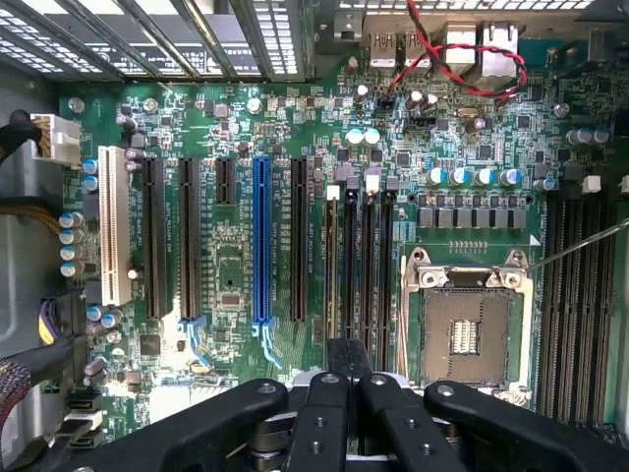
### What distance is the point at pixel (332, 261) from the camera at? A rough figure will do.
approximately 22 cm

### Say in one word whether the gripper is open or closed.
Closed

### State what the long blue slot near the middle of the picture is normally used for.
It is used to plug an expansion card, such as a graphics card, into a computer.

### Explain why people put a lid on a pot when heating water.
A lid traps heat and steam, so the water boils faster and uses less energy.

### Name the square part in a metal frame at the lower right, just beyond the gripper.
A CPU socket

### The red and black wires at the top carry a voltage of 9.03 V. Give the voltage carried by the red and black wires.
9.03 V

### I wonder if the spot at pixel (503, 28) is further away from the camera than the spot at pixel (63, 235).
nope

